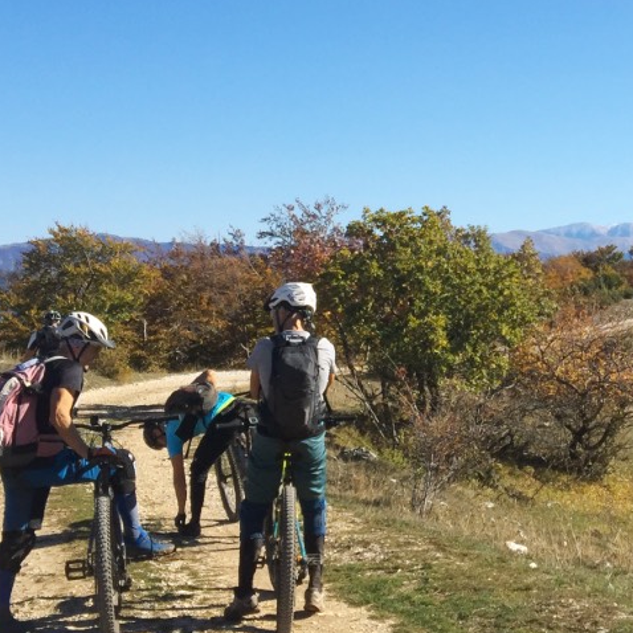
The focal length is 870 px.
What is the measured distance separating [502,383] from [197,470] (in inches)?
528

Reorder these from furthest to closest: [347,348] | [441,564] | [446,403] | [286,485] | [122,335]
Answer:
1. [122,335]
2. [347,348]
3. [446,403]
4. [441,564]
5. [286,485]

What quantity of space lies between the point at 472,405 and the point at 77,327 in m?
10.9

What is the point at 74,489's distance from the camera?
10.4 metres

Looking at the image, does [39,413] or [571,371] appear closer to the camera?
[39,413]

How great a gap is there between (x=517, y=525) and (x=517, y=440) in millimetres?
9629

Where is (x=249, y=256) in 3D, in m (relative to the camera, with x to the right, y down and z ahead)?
(-3.53, -3.17, 45.99)

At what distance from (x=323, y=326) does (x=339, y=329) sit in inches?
31.9

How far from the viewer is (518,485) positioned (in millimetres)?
17952

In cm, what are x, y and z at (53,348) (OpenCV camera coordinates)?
(-183, 23, 601)

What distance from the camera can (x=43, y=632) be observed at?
5.35 meters

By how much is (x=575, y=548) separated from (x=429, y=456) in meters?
3.76

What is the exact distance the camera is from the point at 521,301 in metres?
17.2

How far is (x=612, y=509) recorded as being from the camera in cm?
1675

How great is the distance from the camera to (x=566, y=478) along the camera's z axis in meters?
19.1

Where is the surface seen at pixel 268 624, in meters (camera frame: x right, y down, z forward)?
(-0.30, 1.89, 5.28)

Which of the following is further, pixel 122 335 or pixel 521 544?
pixel 122 335

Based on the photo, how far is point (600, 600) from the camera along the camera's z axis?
5505mm

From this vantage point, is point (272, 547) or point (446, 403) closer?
point (272, 547)

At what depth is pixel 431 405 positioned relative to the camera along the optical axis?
16.6m

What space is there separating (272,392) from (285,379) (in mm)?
117

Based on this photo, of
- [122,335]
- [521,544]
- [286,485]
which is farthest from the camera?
[122,335]

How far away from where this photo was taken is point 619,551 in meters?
8.64
